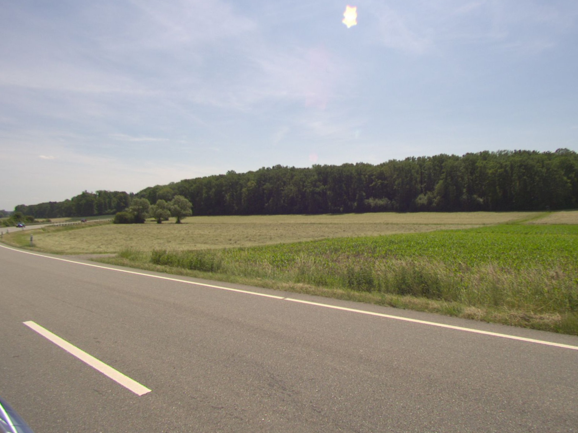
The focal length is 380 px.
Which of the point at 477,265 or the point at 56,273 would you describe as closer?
the point at 56,273

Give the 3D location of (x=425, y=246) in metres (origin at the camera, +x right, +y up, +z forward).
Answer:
(9.70, -2.09, 26.66)

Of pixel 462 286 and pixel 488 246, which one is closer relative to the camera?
pixel 462 286

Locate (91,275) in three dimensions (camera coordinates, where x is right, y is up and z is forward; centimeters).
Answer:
(-609, -179, 1209)

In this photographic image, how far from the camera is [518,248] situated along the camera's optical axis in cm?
2406

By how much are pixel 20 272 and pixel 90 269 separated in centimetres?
220

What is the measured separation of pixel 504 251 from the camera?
21445 mm

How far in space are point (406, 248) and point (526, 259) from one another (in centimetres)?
774

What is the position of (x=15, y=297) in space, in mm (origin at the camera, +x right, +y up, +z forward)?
(-5911, -1698, 8532)

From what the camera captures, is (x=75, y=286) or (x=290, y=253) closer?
(x=75, y=286)

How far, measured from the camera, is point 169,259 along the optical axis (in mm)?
15981

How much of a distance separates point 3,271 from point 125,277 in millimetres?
5572

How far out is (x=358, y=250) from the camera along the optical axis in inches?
968

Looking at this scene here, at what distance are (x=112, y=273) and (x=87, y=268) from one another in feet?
7.64

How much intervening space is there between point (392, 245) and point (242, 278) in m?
18.7

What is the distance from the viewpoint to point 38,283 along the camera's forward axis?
34.7ft

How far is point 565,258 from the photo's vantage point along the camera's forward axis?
20230mm

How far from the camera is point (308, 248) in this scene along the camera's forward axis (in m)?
29.2

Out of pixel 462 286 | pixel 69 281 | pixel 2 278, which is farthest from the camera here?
pixel 2 278

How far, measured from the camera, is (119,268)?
14.0m

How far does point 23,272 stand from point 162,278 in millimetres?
5854

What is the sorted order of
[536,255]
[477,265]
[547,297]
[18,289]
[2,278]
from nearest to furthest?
[547,297] → [18,289] → [2,278] → [477,265] → [536,255]

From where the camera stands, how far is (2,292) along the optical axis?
9.25 meters
